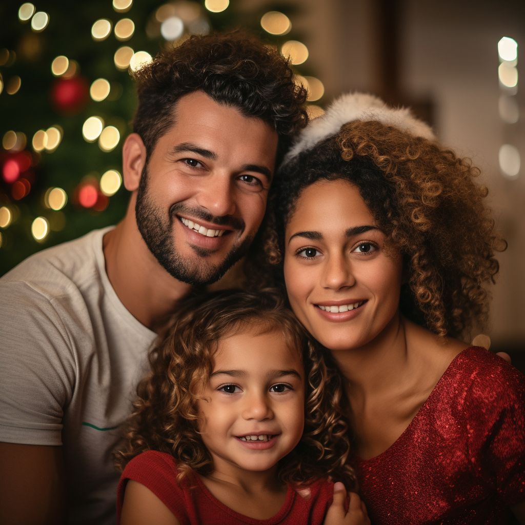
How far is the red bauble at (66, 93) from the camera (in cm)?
267.6
